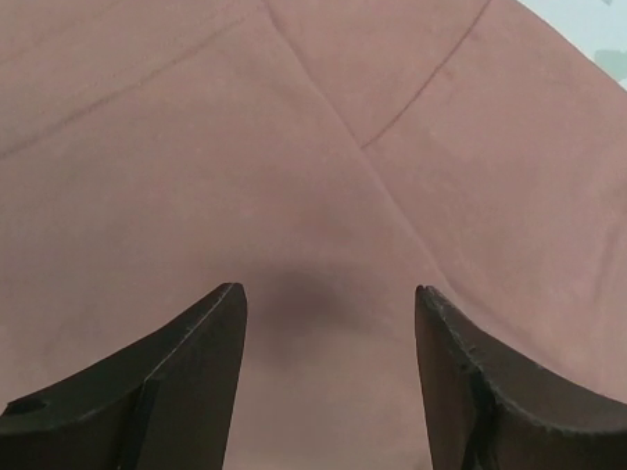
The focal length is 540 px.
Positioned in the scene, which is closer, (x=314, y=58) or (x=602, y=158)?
(x=314, y=58)

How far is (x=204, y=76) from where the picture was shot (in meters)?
0.195

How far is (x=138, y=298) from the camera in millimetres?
200

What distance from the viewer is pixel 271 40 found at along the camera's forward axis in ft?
0.650

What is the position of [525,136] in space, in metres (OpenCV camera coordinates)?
(0.090, -0.042, 0.221)

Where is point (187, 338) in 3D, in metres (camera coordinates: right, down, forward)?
(-0.023, 0.019, 0.105)

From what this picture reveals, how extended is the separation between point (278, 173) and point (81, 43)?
80 mm

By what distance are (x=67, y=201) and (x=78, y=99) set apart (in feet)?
0.116

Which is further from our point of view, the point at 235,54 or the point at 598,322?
the point at 598,322

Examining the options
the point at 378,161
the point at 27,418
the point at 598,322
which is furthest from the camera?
the point at 598,322

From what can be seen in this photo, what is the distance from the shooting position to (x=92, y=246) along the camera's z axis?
0.641 ft

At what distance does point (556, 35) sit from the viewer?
219 mm

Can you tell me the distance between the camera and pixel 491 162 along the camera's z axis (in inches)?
8.65

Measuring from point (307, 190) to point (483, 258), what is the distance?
8.0 centimetres

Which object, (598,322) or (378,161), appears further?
(598,322)

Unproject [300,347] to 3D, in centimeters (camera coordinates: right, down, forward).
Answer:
(-0.5, 4.3, 21.4)

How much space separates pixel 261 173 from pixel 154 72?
5.1cm

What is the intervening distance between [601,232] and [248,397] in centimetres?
16.8

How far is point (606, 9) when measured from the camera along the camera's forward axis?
222mm

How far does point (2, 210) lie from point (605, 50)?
24.7cm

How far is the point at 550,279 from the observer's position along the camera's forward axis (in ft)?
0.758

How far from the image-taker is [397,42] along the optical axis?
0.207 meters

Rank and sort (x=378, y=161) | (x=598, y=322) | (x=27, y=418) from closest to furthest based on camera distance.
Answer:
1. (x=27, y=418)
2. (x=378, y=161)
3. (x=598, y=322)
